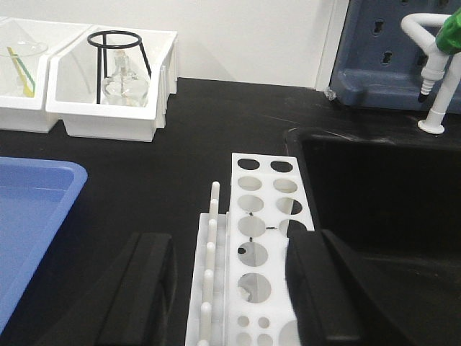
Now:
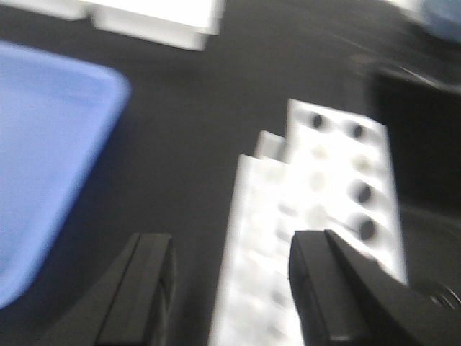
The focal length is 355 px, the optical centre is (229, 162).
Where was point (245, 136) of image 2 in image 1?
[199, 199]
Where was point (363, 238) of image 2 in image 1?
hidden
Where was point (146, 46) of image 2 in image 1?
[105, 146]
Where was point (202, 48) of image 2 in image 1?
[152, 139]
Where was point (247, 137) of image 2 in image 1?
[201, 199]
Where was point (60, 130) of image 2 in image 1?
[30, 221]
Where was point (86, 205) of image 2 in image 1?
[57, 279]
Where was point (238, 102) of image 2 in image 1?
[190, 175]
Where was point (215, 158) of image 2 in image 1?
[174, 220]
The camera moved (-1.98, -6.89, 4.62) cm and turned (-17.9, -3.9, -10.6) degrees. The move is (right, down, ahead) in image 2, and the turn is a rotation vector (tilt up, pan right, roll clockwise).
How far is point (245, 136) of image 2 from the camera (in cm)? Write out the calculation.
Match in image 1: (199, 199)
Lens distortion: small
With the camera's turn undone = (199, 199) rotated by (17.9, 3.9, 10.6) degrees = (227, 83)
Disparity in y = 83 - 136 = -53 px
Pixels from centre = 83 - 162 = -79 px
Depth = (focal length * move down - pixels from centre * move ahead) / disparity = (355 * (-6.89) - (-79) * 4.62) / (-53) = (-2445.95 - (-364.98)) / (-53) = -2080.97 / (-53) = 39.3 cm
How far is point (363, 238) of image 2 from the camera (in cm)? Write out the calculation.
Match in image 1: hidden, so can't triangulate
Depth by eye ~ 23.9 cm
